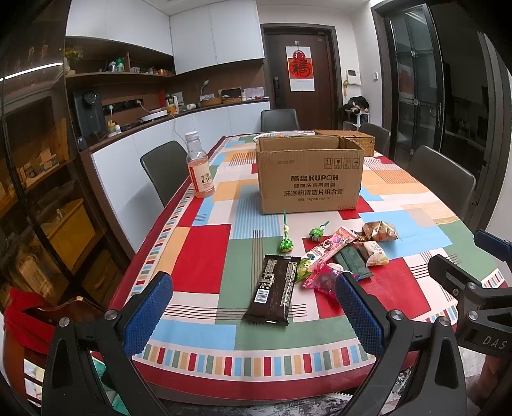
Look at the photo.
Is the pink drink bottle more than 0.03 m in width?
A. Yes B. No
A. Yes
whats closer to the camera the pink candy bag or the pink drink bottle
A. the pink candy bag B. the pink drink bottle
A. the pink candy bag
